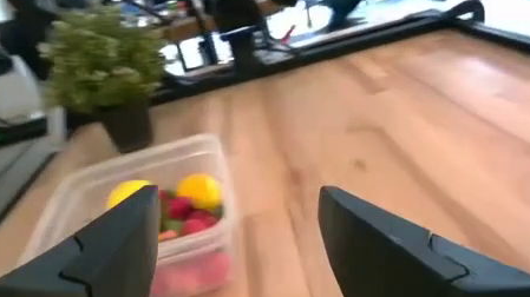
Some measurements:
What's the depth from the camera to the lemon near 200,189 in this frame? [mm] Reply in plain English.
From where the picture was taken, the lemon near 200,189 is about 370 mm away.

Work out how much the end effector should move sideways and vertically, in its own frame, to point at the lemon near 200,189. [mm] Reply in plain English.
The in-plane displacement from the gripper axis to the lemon near 200,189 amounts to 24 mm to the left and 122 mm down.

